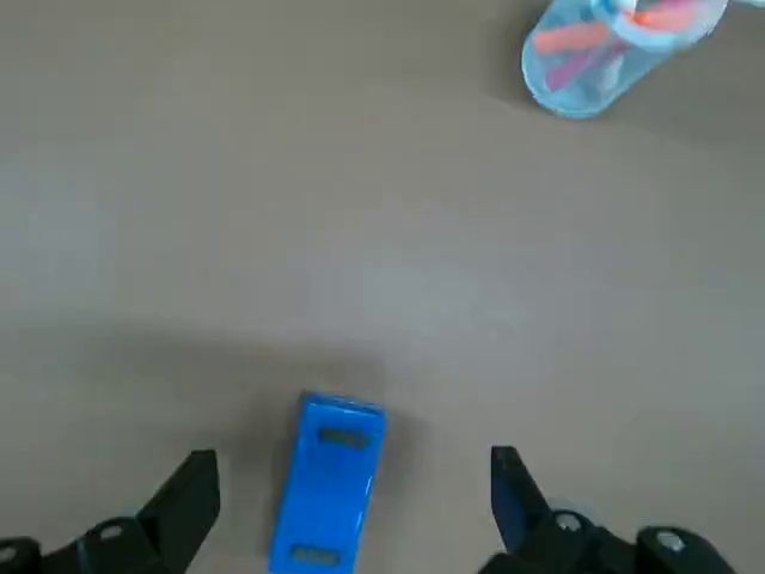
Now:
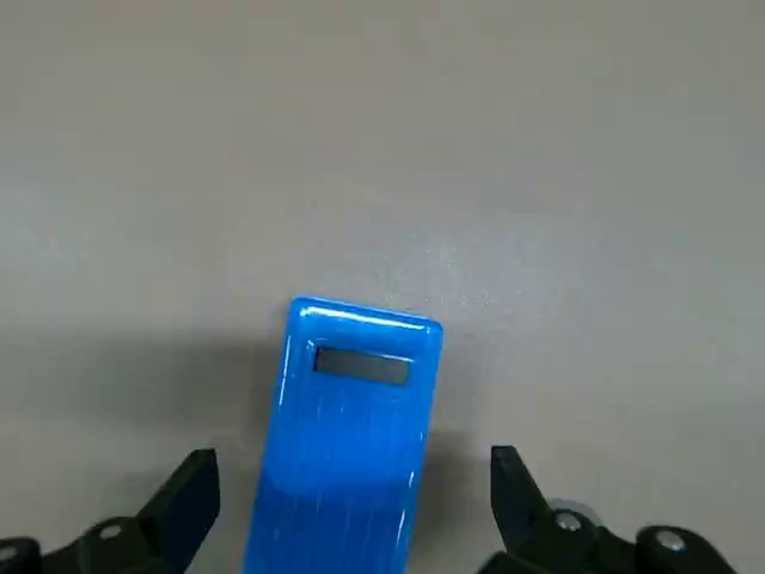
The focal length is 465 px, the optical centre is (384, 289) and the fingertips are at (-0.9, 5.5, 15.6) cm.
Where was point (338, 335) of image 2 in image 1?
[331, 420]
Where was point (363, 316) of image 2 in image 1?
[346, 408]
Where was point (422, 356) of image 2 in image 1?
[376, 433]
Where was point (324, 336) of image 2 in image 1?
[323, 420]
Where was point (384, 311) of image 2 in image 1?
[357, 406]
